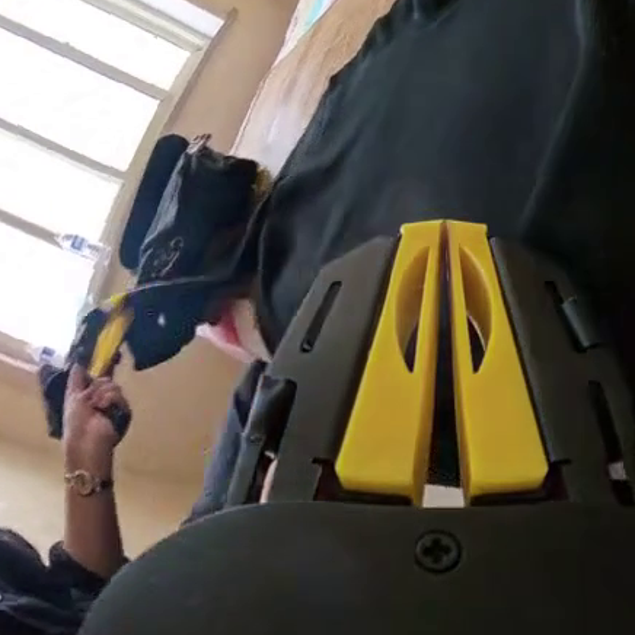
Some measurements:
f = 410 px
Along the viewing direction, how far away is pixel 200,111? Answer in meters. 2.01 m
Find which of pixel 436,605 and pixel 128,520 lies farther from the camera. pixel 128,520
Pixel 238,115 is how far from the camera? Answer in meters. 2.05 m
